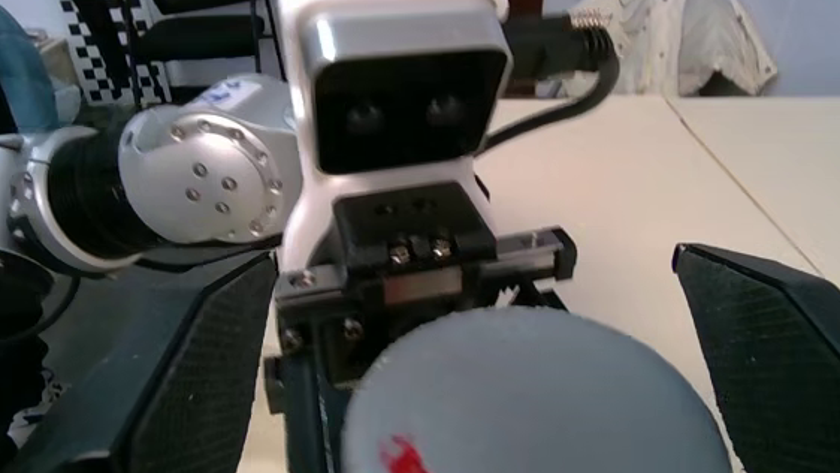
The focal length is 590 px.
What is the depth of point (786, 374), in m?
0.073
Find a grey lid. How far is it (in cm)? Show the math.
Position in the image: (540, 413)
Opposite edges: (344, 445), (724, 445)
Apparent size = 724 − 344 = 380 px
Real size ≈ 5.1 cm
Depth = focal length × real size ÷ apparent size = 590 × 5.1 ÷ 380 = 7.9 cm
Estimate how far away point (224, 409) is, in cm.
7.5
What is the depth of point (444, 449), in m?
0.078
